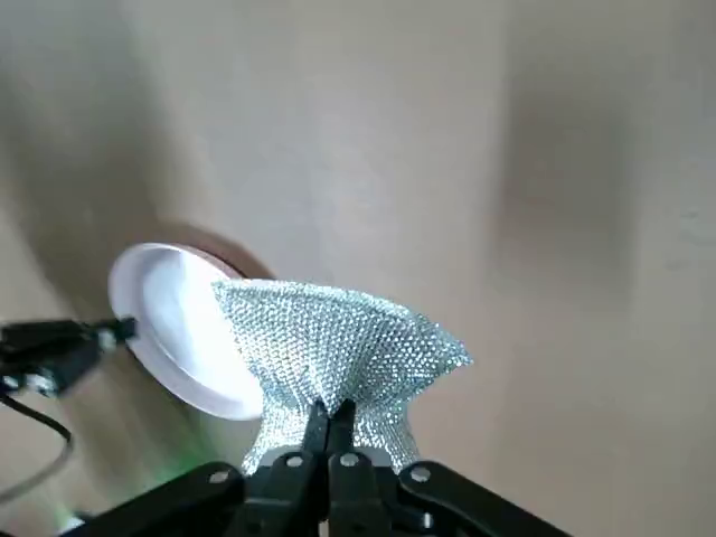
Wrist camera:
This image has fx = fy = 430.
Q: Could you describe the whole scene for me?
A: A black gripper at the bottom of the view holds a sparkly silver piece of material that fans out above its fingertips. Behind it is a round, shallow white dish, and another black device with a cable reaches in from the left. The background is a plain beige surface with soft shadows and a faint green glow near the bottom left.
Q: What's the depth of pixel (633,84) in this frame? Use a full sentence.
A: Relative to the camera, pixel (633,84) sits at a depth of 199 mm.
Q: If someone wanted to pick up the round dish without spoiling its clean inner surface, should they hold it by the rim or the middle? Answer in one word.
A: Rim
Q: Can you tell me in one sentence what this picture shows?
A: A black gripper is holding a shiny, silvery textured piece of material in front of a round white dish on a beige surface.
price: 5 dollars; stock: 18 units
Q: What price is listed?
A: The listed price is 5 dollars.
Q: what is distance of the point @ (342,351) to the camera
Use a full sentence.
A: The point @ (342,351) has a depth from the camera of 144 mm.
